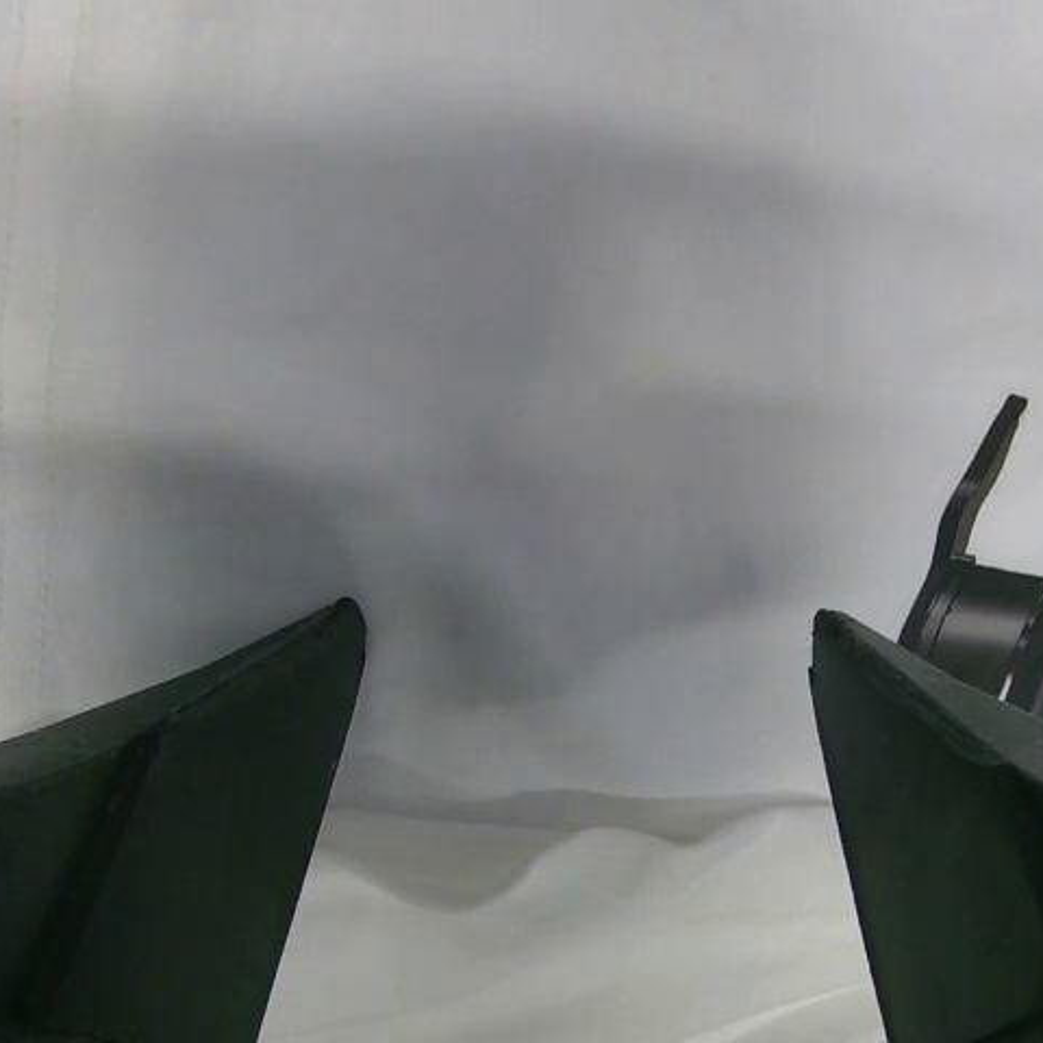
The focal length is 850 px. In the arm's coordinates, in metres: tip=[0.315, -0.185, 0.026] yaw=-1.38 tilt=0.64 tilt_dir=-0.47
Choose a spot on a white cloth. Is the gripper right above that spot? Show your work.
White cloth: at (587, 335)
Spot straight below the gripper: (546, 589)
Error right in the image ≈ 0.009 m
Error up in the image ≈ 0.048 m
Image right, in the arm's axes = (cos(yaw), sin(yaw)) = (cos(-1.38), sin(-1.38)) = (0.190, -0.982)
Image up, in the arm's axes = (-sin(yaw), cos(yaw)) = (0.982, 0.190)
Move = error right * image right + error up * image up = 0.009 * (0.190, -0.982) + 0.048 * (0.982, 0.190) = (0.049, 0.000) m
Goal = tip + move = (0.315, -0.185) + (0.049, 0.000) = (0.364, -0.185) m
Length of the move = sqrt(0.049^2 + 0.000^2) = 0.049 m
Lined up (within 0.02 m)? 0.049 >= 0.02, so no
